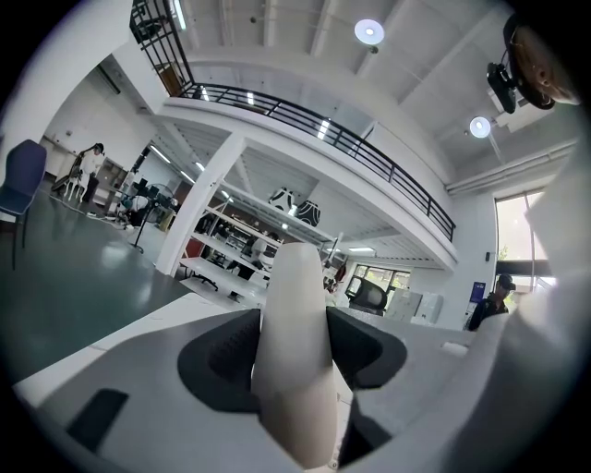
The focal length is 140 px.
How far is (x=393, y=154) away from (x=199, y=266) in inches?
177.29

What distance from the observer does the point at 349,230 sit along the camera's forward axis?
12.756ft

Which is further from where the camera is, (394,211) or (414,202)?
(414,202)

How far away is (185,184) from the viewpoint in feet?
17.395

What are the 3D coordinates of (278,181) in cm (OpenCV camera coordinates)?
(-36.5, -137.9, 324.1)

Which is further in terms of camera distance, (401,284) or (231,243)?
(231,243)

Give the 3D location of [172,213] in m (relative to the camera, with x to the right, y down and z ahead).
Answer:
(-4.140, -0.833, 3.858)

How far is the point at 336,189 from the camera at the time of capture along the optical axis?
2076 mm

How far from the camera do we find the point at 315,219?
6.596 ft

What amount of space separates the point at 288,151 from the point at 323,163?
537mm

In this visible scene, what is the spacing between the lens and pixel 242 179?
11.753 ft

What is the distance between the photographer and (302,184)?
9.509 ft

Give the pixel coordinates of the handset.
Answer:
(294, 351)

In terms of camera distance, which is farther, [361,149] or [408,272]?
[408,272]

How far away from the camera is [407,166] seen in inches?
101.81

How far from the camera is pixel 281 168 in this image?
2.690 meters

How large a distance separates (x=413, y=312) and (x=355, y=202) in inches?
115.57

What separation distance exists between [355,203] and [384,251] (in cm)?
238.4
